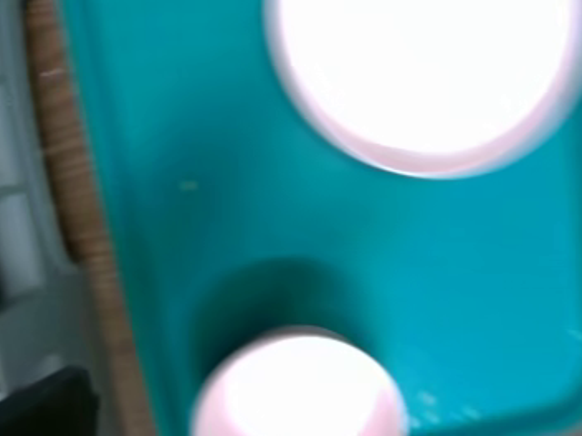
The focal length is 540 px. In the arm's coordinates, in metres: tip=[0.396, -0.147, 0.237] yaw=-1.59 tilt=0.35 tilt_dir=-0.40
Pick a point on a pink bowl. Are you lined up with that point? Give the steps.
Pink bowl: at (298, 433)
Where the gripper would land: (292, 207)
Offset right in the picture ≈ 0.002 m
Offset up in the picture ≈ -0.137 m
Picture right, in the arm's axes = (cos(yaw), sin(yaw)) = (cos(-1.59), sin(-1.59)) = (-0.019, -1.000)
Picture up, in the arm's axes = (-sin(yaw), cos(yaw)) = (1.000, -0.019)
Move = offset right · picture right + offset up · picture up = 0.002 · (-0.019, -1.000) + (-0.137) · (1.000, -0.019) = (-0.137, 0.001) m
Target = tip + move = (0.396, -0.147) + (-0.137, 0.001) = (0.259, -0.146) m
Length of the move = √((-0.137)² + 0.001²) = 0.137 m
Lined up (within 0.02 m)? 0.137 ≥ 0.02, so no
